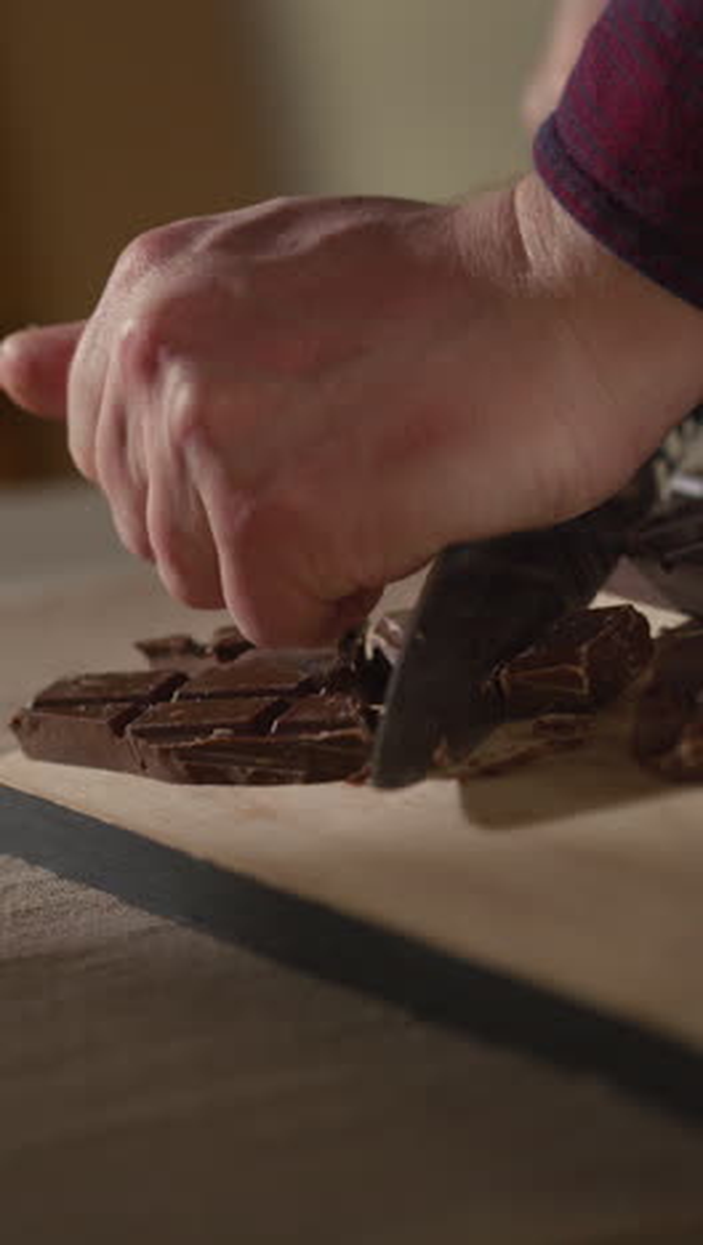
is the camera less than 30 centimetres away from the surface at (677, 280)
[A] No [B] Yes
[A]

So how far away from us is the surface at (198, 794) in this picture?
[A] 60.8 centimetres [B] 111.3 centimetres
[A]

Judge whether the broken chocolate bar at (203, 724) lies more than 140 centimetres away from the camera.
[A] No [B] Yes
[A]

How much distance lies between the surface at (659, 371) and the broken chocolate bar at (203, 724), point to point?
[A] 8.0 centimetres [B] 4.1 centimetres [C] 15.6 centimetres [D] 30.5 centimetres
[C]

Is the camera more than 90 centimetres away from the surface at (661, 916)?
[A] Yes [B] No
[B]

What's the distance to the surface at (659, 371) from the camera position?
[A] 56.6 centimetres [B] 28.5 centimetres
[A]

